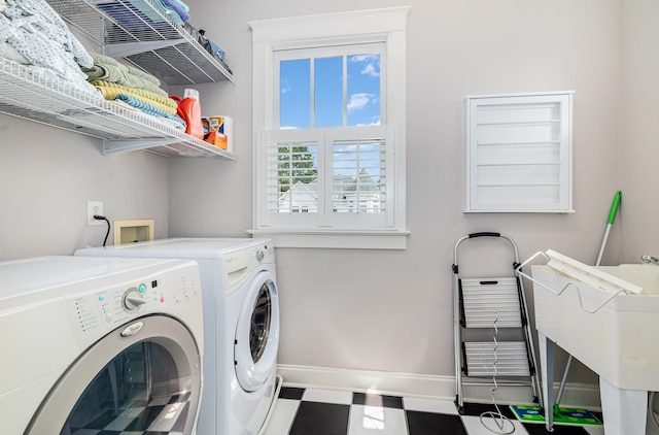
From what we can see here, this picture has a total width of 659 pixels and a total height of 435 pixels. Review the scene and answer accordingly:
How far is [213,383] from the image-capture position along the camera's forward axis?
115 cm

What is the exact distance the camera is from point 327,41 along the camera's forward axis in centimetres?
194

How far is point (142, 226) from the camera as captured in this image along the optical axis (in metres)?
1.81

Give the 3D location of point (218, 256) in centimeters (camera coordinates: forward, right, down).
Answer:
(117, -43, 15)

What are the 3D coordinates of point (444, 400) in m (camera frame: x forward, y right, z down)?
(1.77, 0.67, 1.07)

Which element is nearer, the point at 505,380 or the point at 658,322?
the point at 658,322

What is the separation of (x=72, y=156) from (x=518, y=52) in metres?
2.37

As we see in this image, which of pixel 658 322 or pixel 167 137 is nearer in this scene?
pixel 658 322

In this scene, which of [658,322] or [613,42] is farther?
[613,42]

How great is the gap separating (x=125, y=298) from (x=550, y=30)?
238cm

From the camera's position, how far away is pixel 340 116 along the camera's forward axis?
1.98 metres

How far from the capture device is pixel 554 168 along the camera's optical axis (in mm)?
1721

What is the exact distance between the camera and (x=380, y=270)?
6.11ft

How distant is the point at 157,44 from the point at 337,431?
2.13 meters

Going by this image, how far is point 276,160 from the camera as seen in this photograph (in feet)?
6.42

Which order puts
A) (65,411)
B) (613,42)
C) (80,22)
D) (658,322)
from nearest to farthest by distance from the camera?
(65,411) → (658,322) → (80,22) → (613,42)

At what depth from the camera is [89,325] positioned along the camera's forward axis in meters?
0.64

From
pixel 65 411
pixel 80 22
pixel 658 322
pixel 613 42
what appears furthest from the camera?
pixel 613 42

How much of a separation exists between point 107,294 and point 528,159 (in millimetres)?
2008

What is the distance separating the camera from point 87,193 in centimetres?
143

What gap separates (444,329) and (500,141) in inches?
45.1

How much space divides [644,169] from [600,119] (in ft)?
1.17

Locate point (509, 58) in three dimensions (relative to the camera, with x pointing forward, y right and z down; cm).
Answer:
(175, 104, -92)
